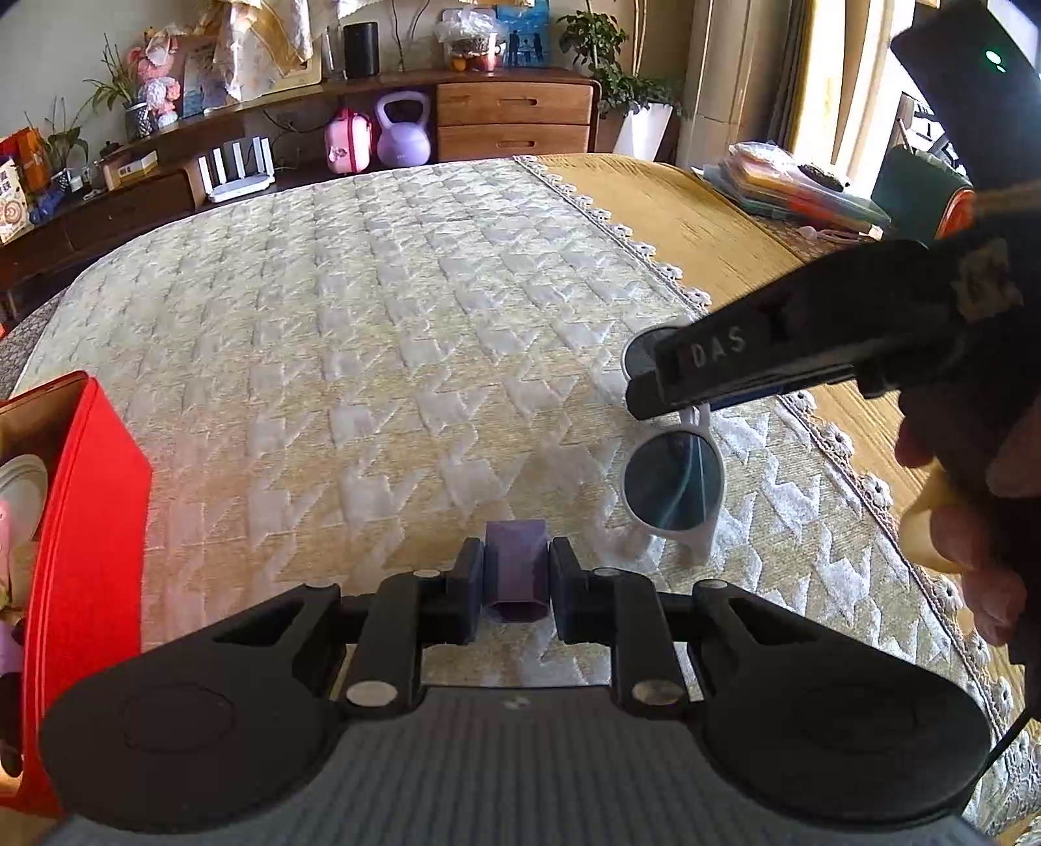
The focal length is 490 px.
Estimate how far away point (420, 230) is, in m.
0.356
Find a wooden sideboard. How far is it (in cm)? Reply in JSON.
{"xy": [500, 112], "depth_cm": 127.4}
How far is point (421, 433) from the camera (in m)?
0.216
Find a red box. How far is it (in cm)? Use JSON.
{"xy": [106, 533], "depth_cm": 13.7}
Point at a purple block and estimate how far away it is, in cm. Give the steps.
Position in the image: (514, 545)
Edge pixels: (516, 520), (516, 622)
Span in the image = 622 - 520 = 102 px
True span ≈ 2.9 cm
Depth = focal length × true span / span in the image = 490 × 2.9 / 102 = 13.9 cm
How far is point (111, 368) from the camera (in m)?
0.244
